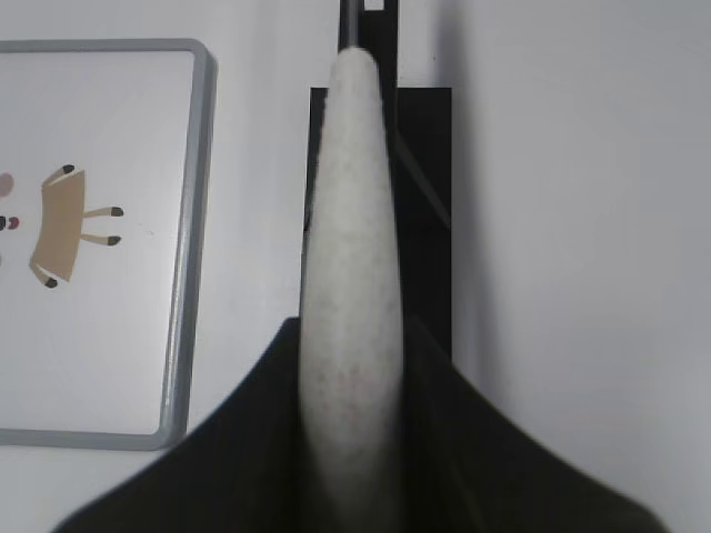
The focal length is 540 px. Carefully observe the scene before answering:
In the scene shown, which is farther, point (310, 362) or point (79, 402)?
point (79, 402)

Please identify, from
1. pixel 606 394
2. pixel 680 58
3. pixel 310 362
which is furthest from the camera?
pixel 680 58

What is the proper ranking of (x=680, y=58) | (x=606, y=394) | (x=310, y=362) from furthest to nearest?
(x=680, y=58) → (x=606, y=394) → (x=310, y=362)

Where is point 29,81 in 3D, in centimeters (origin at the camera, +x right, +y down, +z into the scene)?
(-18.4, -9.3, 30.8)

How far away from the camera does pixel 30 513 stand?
271 millimetres

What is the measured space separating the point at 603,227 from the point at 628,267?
2.3 cm

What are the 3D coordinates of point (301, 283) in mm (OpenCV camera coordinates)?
(-29, 20, 285)

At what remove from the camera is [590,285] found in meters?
0.27

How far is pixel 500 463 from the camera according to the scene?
67mm

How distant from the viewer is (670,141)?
0.28 m

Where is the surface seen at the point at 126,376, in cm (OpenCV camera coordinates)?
(-11.6, 6.5, 27.5)

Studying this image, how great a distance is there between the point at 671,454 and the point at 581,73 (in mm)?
194

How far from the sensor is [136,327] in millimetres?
279

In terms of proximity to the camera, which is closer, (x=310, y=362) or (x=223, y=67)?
(x=310, y=362)

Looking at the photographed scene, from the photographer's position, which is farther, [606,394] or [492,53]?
[492,53]

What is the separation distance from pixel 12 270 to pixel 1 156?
6.5 cm

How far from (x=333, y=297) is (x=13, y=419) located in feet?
0.85

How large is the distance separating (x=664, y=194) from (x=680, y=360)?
8.2 centimetres

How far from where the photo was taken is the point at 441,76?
297mm

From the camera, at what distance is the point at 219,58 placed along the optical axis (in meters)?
0.31

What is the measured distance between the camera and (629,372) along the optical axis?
263 mm

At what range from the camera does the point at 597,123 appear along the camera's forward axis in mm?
286

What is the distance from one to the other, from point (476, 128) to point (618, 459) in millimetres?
176
